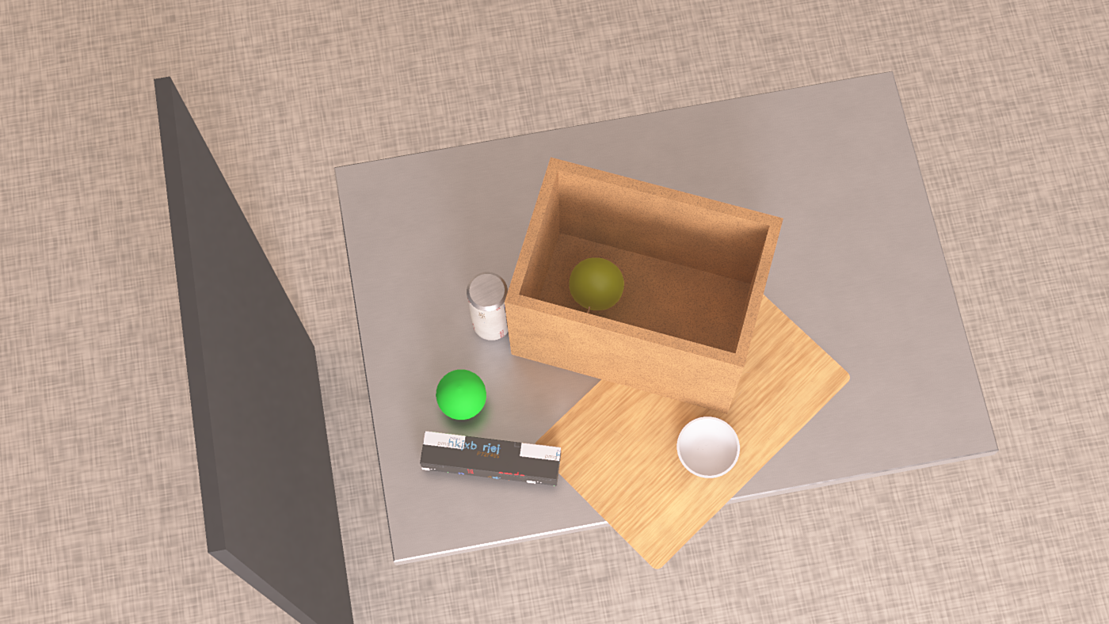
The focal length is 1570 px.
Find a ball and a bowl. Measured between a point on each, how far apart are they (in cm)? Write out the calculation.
Ball: pixel (461, 394), depth: about 203.5 cm
Bowl: pixel (708, 447), depth: about 207.1 cm
Offset across the image: about 33.2 cm
Depth offset = 207.1 - 203.5 = 3.6 cm
Straight-line distance = sqrt(offset across the image^2 + depth offset^2) = sqrt(33.2^2 + 3.6^2) = 33.4 cm
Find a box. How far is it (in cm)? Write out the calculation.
Location: (490, 458)
Opposite edges: (422, 450), (559, 466)
Size in pixels = sqrt((559 - 422)^2 + (466 - 450)^2) = 138 px
True size: about 17.9 cm
Distance = focal length * true size / size in pixels = 1570 * 17.9 / 138 = 203.6 cm
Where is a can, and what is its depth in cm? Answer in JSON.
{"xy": [488, 305], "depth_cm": 200.1}
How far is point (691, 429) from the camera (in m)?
2.068
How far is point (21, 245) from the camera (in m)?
3.040
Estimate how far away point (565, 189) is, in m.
2.019
